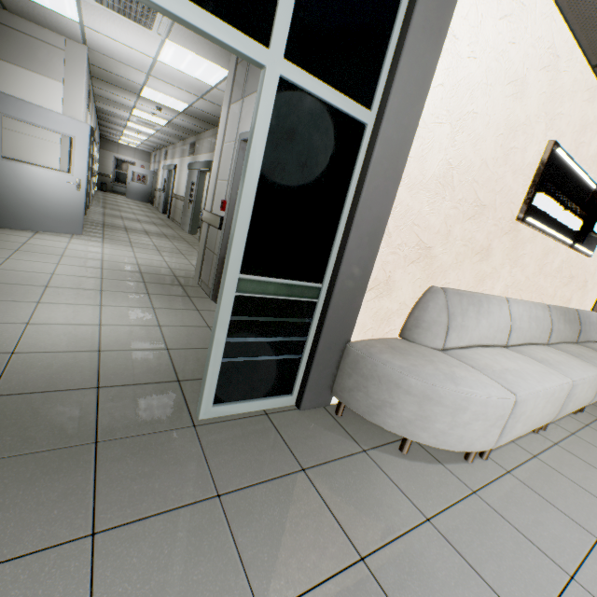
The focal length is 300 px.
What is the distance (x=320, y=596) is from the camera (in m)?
1.15

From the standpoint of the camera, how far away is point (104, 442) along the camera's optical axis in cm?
157

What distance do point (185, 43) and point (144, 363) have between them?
14.8 feet

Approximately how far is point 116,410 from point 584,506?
312 cm

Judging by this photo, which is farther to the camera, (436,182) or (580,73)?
(580,73)

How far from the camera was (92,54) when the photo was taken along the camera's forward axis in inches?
216

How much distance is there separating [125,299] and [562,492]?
4.30 meters

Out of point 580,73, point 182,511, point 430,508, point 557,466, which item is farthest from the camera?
point 580,73

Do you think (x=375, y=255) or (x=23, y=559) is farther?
(x=375, y=255)

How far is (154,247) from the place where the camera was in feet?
21.8

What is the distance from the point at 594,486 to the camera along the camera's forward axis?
2.26m

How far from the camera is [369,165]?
5.98 feet

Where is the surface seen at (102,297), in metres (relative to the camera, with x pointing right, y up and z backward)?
(-2.20, 0.02, -3.35)

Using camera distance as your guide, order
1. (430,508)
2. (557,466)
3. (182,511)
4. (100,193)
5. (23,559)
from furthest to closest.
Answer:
(100,193)
(557,466)
(430,508)
(182,511)
(23,559)

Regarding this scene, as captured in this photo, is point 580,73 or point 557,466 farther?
point 580,73

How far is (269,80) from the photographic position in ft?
4.72

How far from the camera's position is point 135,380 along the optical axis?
2113 mm

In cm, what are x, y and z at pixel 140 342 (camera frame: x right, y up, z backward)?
(-138, -39, -261)

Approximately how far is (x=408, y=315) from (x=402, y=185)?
1047mm

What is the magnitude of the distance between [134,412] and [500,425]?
2.38 m

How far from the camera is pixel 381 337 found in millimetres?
2498

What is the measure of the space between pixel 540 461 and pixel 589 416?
1.89m

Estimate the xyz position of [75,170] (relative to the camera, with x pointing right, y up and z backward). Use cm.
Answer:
(-409, 235, -546)
